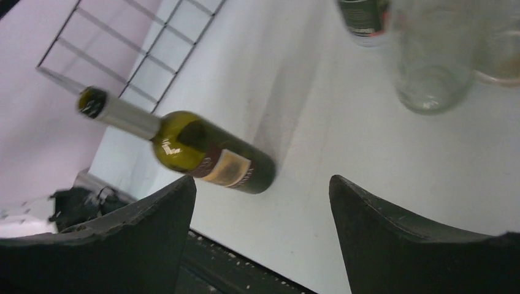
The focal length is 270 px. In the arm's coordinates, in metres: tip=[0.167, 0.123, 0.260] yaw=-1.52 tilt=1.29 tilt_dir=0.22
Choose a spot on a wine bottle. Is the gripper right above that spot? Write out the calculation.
Wine bottle: at (197, 149)
Where the gripper would land: (361, 217)
Gap right in the image: about -0.132 m
Gap up in the image: about 0.067 m
Image right, in the arm's axes = (cos(yaw), sin(yaw)) = (cos(-1.52), sin(-1.52)) = (0.051, -0.999)
Image up, in the arm's axes = (-sin(yaw), cos(yaw)) = (0.999, 0.051)
Move = gap right * image right + gap up * image up = -0.132 * (0.051, -0.999) + 0.067 * (0.999, 0.051) = (0.060, 0.135) m
New position = tip + move = (0.167, 0.123) + (0.060, 0.135) = (0.227, 0.258) m
Length of the move = sqrt(0.060^2 + 0.135^2) = 0.148 m
Lined up (within 0.02 m)? 0.148 >= 0.02, so no
